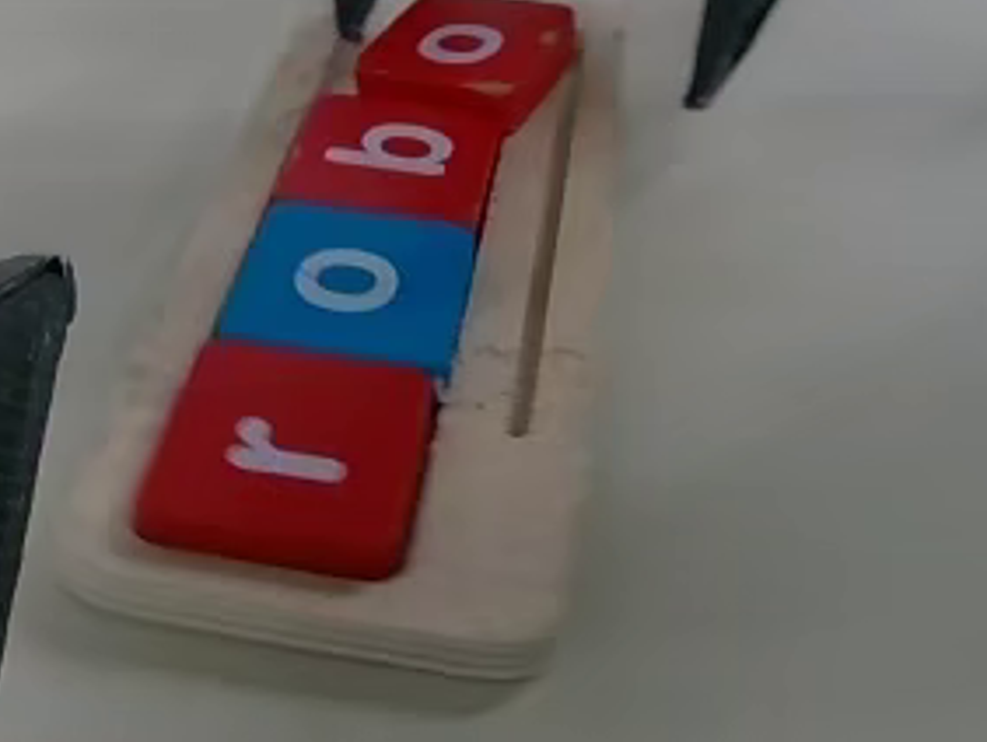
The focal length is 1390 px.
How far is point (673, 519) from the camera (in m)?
0.190
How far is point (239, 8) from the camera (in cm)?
29.6
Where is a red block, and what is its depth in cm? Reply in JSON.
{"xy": [292, 449], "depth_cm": 17.7}
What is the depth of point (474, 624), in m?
0.168
